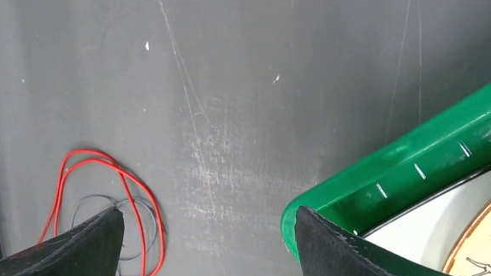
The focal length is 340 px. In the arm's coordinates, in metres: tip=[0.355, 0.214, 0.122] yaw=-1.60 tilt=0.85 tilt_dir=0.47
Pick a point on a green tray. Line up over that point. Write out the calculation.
Green tray: at (450, 138)
Going straight down, the gripper lands at: (281, 175)
Error right in the image ≈ 0.092 m
Error up in the image ≈ 0.034 m
Image right, in the arm's axes = (cos(yaw), sin(yaw)) = (cos(-1.60), sin(-1.60)) = (-0.029, -1.000)
Image up, in the arm's axes = (-sin(yaw), cos(yaw)) = (1.000, -0.029)
Move = error right · image right + error up · image up = 0.092 · (-0.029, -1.000) + 0.034 · (1.000, -0.029) = (0.031, -0.093) m
Goal = tip + move = (0.355, 0.214) + (0.031, -0.093) = (0.386, 0.121) m
Distance to move = √(0.031² + (-0.093)²) = 0.098 m
Lined up before moving (within 0.02 m)? 0.098 ≥ 0.02, so no
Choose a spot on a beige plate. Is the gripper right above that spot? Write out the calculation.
Beige plate: at (469, 261)
Going straight down, the gripper lands at: (281, 175)
Error right in the image ≈ 0.109 m
Error up in the image ≈ -0.029 m
Image right, in the arm's axes = (cos(yaw), sin(yaw)) = (cos(-1.60), sin(-1.60)) = (-0.029, -1.000)
Image up, in the arm's axes = (-sin(yaw), cos(yaw)) = (1.000, -0.029)
Move = error right · image right + error up · image up = 0.109 · (-0.029, -1.000) + (-0.029) · (1.000, -0.029) = (-0.032, -0.108) m
Goal = tip + move = (0.355, 0.214) + (-0.032, -0.108) = (0.323, 0.106) m
Distance to move = √((-0.032)² + (-0.108)²) = 0.113 m
Lined up (within 0.02 m)? 0.113 ≥ 0.02, so no
